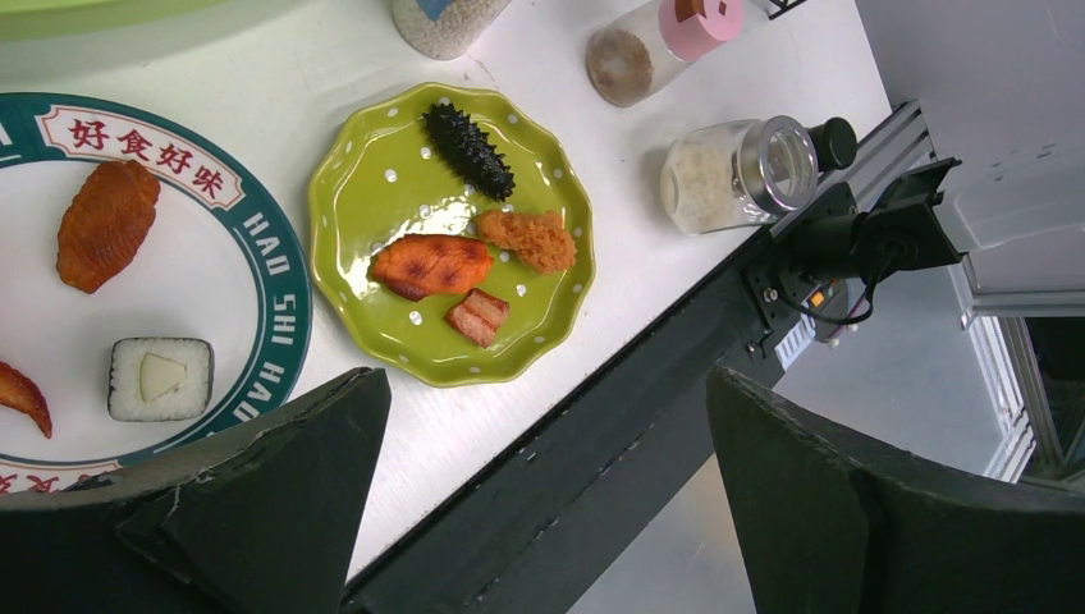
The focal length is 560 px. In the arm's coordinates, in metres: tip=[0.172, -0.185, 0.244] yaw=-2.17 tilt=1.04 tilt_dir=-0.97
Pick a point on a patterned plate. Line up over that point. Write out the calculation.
Patterned plate: pixel (213, 287)
Where the gripper would land: (356, 358)
Gap right in the image: about -0.079 m
Gap up in the image: about 0.039 m
Image right, in the arm's axes = (cos(yaw), sin(yaw)) = (cos(-2.17), sin(-2.17)) = (-0.564, -0.826)
Image up, in the arm's axes = (-sin(yaw), cos(yaw)) = (0.826, -0.564)
Move = gap right * image right + gap up * image up = -0.079 * (-0.564, -0.826) + 0.039 * (0.826, -0.564) = (0.077, 0.043) m
New position = tip + move = (0.172, -0.185) + (0.077, 0.043) = (0.249, -0.142) m
Distance to move = sqrt(0.077^2 + 0.043^2) = 0.088 m
Already lined up (within 0.02 m)? 0.088 >= 0.02, so no
